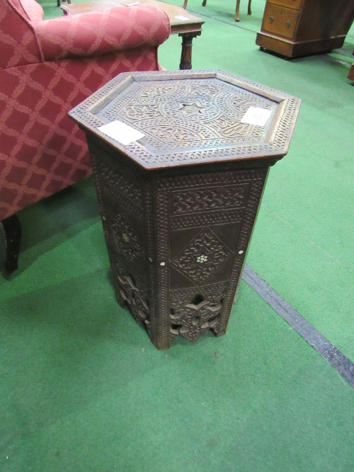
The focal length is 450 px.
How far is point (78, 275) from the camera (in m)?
1.421
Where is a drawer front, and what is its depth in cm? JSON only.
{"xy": [280, 20], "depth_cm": 299.0}
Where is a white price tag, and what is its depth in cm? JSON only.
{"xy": [121, 132], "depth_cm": 92.1}
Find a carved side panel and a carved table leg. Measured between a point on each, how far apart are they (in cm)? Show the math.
Carved side panel: at (124, 228), depth: about 105.7 cm
Carved table leg: at (187, 49), depth: about 199.2 cm
Difference across the image: about 83.4 cm
Depth difference = 199.2 - 105.7 = 93.5 cm
Straight-line distance = sqrt(difference across the image^2 + depth difference^2) = sqrt(83.4^2 + 93.5^2) = 125.3 cm
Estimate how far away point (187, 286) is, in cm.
108.0
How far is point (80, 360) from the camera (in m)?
1.205
